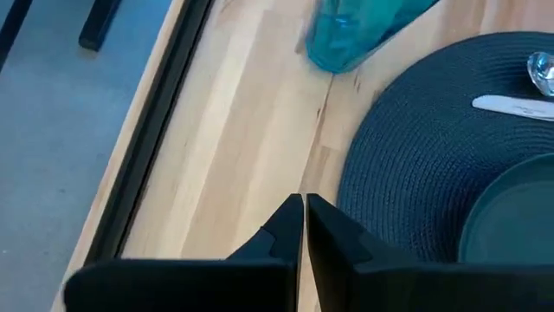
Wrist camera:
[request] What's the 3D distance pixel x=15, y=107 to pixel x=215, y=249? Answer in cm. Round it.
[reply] 135 centimetres
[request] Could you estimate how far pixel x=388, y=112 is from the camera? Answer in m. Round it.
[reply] 0.27 metres
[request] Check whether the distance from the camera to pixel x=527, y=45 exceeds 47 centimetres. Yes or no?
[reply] no
